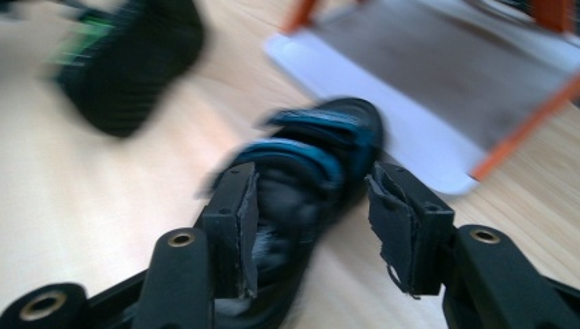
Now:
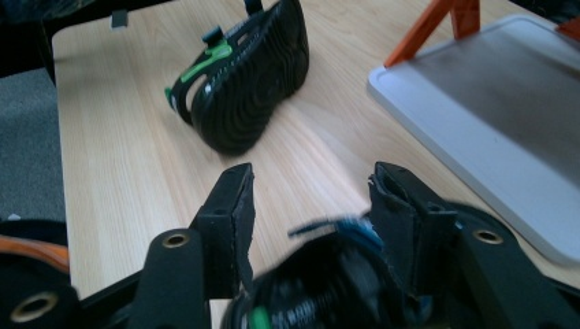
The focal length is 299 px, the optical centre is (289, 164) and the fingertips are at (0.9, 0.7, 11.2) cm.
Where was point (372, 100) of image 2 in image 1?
[271, 69]
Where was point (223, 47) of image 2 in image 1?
[97, 25]
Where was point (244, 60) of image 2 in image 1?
[118, 37]
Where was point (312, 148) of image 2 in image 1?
[205, 121]
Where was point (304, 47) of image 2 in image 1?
[192, 20]
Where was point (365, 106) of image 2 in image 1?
[265, 75]
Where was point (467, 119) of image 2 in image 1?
[362, 78]
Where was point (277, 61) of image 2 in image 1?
[159, 35]
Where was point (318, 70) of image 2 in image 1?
[217, 45]
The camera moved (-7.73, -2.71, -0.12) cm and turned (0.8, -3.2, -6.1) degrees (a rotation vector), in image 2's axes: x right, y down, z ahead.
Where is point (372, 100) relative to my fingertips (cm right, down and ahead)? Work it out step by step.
Match in image 1: (271, 69)
Lens distortion: small
With the camera's turn undone = (271, 69) rotated by (-0.8, 3.2, 6.1) degrees = (298, 73)
Disparity in x = 298 - 372 = -74 px
Pixels from centre = 298 - 289 = 9 px
Depth = (focal length * move right - pixels from centre * move ahead) / disparity = (299 * (-7.73) - 9 * (-0.12)) / (-74) = (-2311.27 - (-1.08)) / (-74) = -2310.19 / (-74) = 31.2 cm
Right of the camera = (x - centre x) * depth / focal length = (372 - 289) * 31.2 / 299 = 8.7 cm
Down from the camera = (y - centre y) * depth / focal length = (100 - 164) * 31.2 / 299 = -6.7 cm
Offset = (right, down, depth) - fingertips = (8.7, -6.7, 31.2) - (0.9, 0.7, 11.2) = (7.8, -7.4, 20.0) cm
Would the fingertips close on that exact spot? no
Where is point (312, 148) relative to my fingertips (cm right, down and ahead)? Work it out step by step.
Match in image 1: (205, 121)
Lens distortion: small
With the camera's turn undone = (205, 121) rotated by (-0.8, 3.2, 6.1) degrees = (228, 118)
Disparity in x = 228 - 312 = -84 px
Pixels from centre = 228 - 289 = -61 px
Depth = (focal length * move right - pixels from centre * move ahead) / disparity = (299 * (-7.73) - (-61) * (-0.12)) / (-84) = (-2311.27 - 7.32) / (-84) = -2318.59 / (-84) = 27.6 cm
Right of the camera = (x - centre x) * depth / focal length = (312 - 289) * 27.6 / 299 = 2.1 cm
Down from the camera = (y - centre y) * depth / focal length = (148 - 164) * 27.6 / 299 = -1.5 cm
Offset = (right, down, depth) - fingertips = (2.1, -1.5, 27.6) - (0.9, 0.7, 11.2) = (1.2, -2.2, 16.4) cm
Would the fingertips close on that exact spot? no
